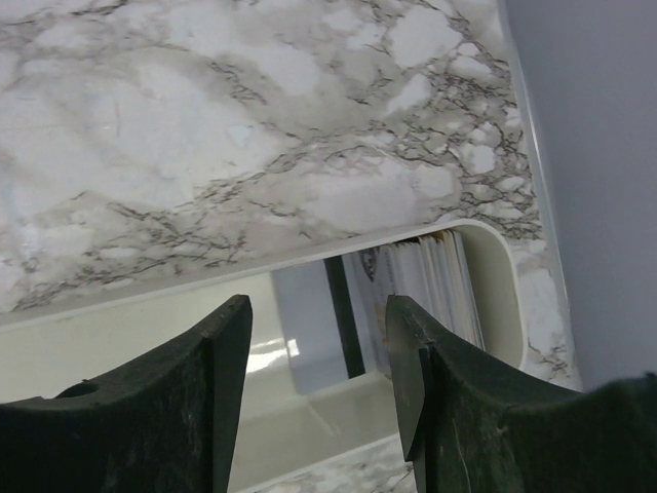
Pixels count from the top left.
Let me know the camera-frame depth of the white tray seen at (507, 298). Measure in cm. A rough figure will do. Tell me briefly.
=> I'd say 25 centimeters.
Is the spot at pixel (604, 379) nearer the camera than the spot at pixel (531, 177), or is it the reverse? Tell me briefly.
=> The spot at pixel (531, 177) is closer to the camera.
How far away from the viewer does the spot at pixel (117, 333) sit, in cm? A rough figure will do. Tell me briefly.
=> 26 centimeters or so.
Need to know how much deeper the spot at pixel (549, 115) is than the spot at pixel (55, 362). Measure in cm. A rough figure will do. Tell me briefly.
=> 12 centimeters more distance.
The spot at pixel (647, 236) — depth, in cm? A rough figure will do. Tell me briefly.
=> 32 centimeters or so.
